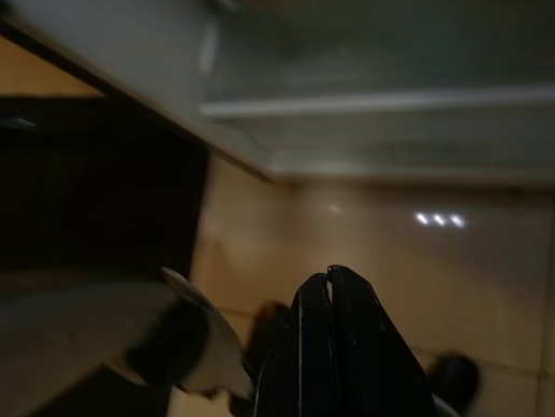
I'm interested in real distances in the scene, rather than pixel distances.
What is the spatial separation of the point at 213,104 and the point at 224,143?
110mm

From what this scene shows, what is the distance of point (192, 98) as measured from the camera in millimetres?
485

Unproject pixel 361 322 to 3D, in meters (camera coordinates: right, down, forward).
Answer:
(0.015, 0.021, 0.079)

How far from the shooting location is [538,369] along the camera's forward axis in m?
0.58

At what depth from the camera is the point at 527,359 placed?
58.4 cm

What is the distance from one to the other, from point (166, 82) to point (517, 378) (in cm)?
59.1

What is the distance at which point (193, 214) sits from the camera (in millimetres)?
840

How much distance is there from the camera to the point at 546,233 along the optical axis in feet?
1.98

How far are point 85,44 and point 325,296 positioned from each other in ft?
1.16

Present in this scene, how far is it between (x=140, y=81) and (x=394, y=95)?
244 mm

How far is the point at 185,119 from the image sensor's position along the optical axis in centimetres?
48.6

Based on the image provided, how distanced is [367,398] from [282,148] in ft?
2.01

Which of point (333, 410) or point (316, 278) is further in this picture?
point (316, 278)

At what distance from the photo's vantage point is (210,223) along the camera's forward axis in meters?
0.82

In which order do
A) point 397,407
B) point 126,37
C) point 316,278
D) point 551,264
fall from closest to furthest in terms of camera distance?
point 397,407 < point 316,278 < point 126,37 < point 551,264

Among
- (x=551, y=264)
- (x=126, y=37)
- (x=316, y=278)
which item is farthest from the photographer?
(x=551, y=264)

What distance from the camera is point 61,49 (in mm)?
346

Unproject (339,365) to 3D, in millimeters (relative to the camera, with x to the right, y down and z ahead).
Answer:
(10, 26, 73)

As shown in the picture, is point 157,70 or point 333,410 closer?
point 333,410

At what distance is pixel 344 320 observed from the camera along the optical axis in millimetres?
80

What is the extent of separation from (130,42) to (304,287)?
0.38m

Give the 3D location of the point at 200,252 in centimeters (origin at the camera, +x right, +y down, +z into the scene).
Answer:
(-14.4, 8.1, 82.2)

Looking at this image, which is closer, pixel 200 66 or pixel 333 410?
pixel 333 410
